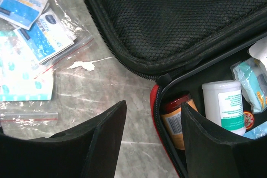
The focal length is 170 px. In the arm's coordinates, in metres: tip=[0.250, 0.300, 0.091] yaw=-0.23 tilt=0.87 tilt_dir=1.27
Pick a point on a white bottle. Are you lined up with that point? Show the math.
White bottle: pixel (223, 105)
Spot straight below the gripper: (152, 106)
Error right in the image ≈ 0.082 m
Error up in the image ≈ -0.004 m
Image right, in the arm's axes = (cos(yaw), sin(yaw)) = (cos(-0.23), sin(-0.23)) = (0.974, -0.228)
Image up, in the arm's axes = (-sin(yaw), cos(yaw)) = (0.228, 0.974)
Move = error right * image right + error up * image up = 0.082 * (0.974, -0.228) + (-0.004) * (0.228, 0.974) = (0.079, -0.023) m
Target = tip + move = (0.250, 0.300) + (0.079, -0.023) = (0.329, 0.277) m
Length of the move = sqrt(0.079^2 + (-0.023)^2) = 0.082 m
Lined up (within 0.02 m)? 0.082 >= 0.02, so no
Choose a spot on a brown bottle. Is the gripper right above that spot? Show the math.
Brown bottle: pixel (176, 119)
Spot straight below the gripper: (152, 106)
Error right in the image ≈ 0.028 m
Error up in the image ≈ -0.018 m
Image right, in the arm's axes = (cos(yaw), sin(yaw)) = (cos(-0.23), sin(-0.23)) = (0.974, -0.228)
Image up, in the arm's axes = (-sin(yaw), cos(yaw)) = (0.228, 0.974)
Move = error right * image right + error up * image up = 0.028 * (0.974, -0.228) + (-0.018) * (0.228, 0.974) = (0.023, -0.024) m
Target = tip + move = (0.250, 0.300) + (0.023, -0.024) = (0.273, 0.276) m
Length of the move = sqrt(0.023^2 + (-0.024)^2) = 0.033 m
Lined up (within 0.02 m)? 0.033 >= 0.02, so no
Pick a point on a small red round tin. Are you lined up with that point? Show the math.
Small red round tin: pixel (248, 120)
Spot straight below the gripper: (152, 106)
Error right in the image ≈ 0.134 m
Error up in the image ≈ -0.029 m
Image right, in the arm's axes = (cos(yaw), sin(yaw)) = (cos(-0.23), sin(-0.23)) = (0.974, -0.228)
Image up, in the arm's axes = (-sin(yaw), cos(yaw)) = (0.228, 0.974)
Move = error right * image right + error up * image up = 0.134 * (0.974, -0.228) + (-0.029) * (0.228, 0.974) = (0.124, -0.059) m
Target = tip + move = (0.250, 0.300) + (0.124, -0.059) = (0.374, 0.241) m
Length of the move = sqrt(0.124^2 + (-0.059)^2) = 0.137 m
Lined up (within 0.02 m)? 0.137 >= 0.02, so no
